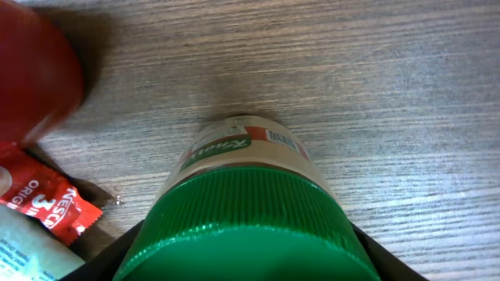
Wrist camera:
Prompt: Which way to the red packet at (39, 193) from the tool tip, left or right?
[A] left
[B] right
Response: A

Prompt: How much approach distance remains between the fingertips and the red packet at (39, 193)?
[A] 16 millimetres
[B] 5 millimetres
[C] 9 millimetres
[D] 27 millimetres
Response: D

